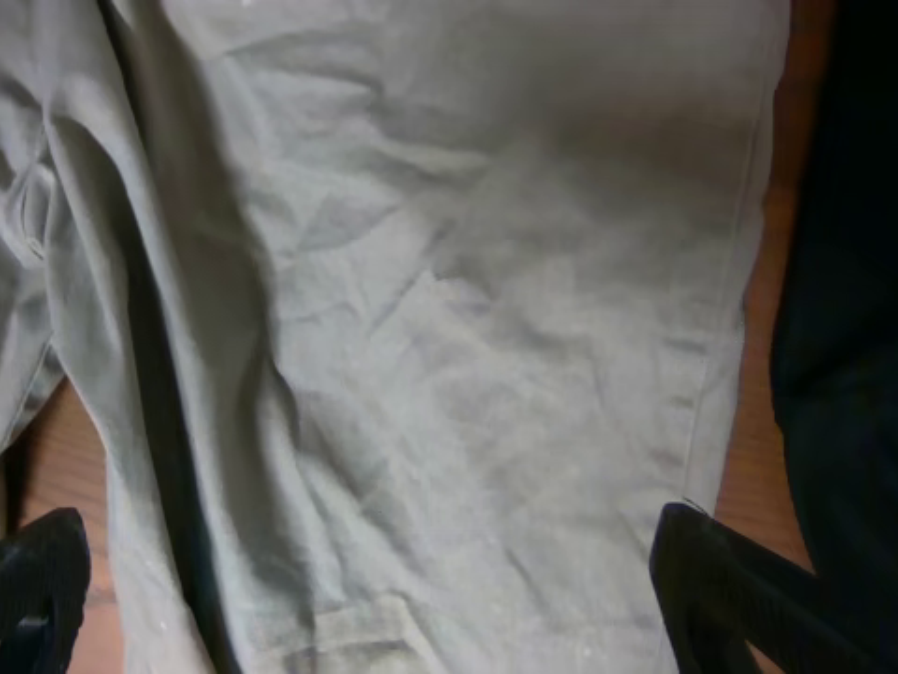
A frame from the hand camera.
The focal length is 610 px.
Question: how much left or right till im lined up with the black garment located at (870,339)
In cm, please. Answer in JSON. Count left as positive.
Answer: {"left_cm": -16.2}

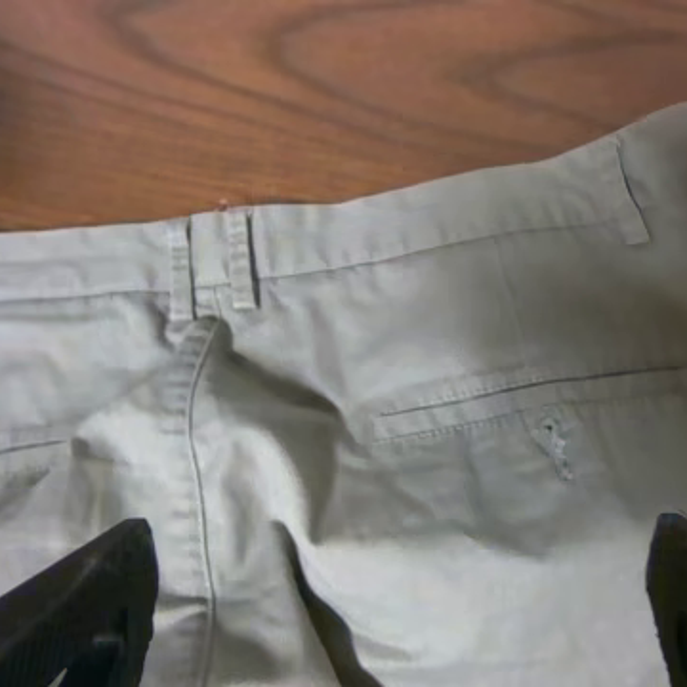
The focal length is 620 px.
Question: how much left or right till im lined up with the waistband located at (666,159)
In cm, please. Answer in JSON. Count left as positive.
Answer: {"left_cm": -12.2}

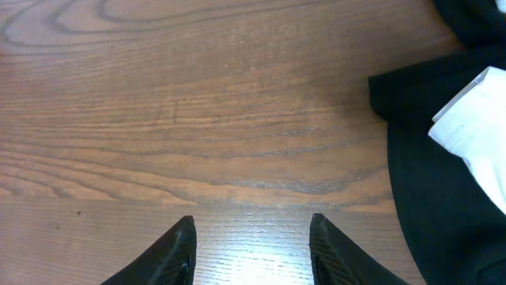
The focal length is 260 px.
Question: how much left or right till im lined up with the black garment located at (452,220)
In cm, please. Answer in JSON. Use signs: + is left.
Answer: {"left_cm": -14.5}

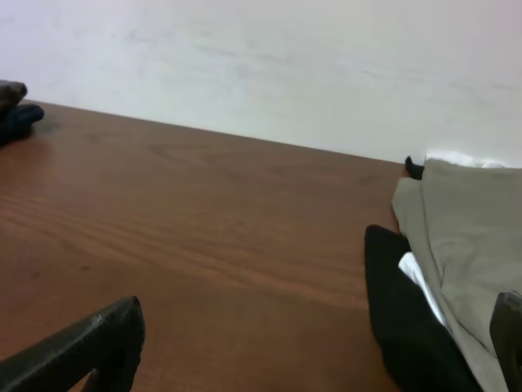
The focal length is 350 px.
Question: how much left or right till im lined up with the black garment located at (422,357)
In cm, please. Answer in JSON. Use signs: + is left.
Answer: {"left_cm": -8.5}

